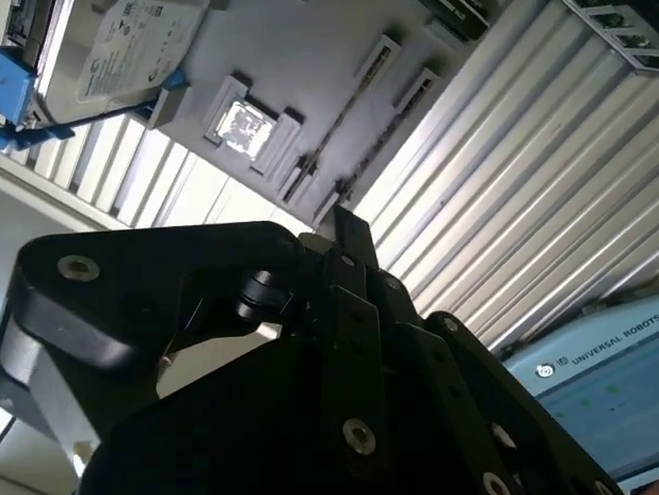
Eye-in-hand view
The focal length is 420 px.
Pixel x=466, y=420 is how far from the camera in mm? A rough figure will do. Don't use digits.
seventy-five millimetres
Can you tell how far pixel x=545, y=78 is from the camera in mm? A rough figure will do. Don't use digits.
three hundred four millimetres
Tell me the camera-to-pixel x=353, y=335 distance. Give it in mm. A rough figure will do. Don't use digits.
eighty-five millimetres
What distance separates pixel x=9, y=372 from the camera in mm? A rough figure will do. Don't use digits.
seventy-two millimetres
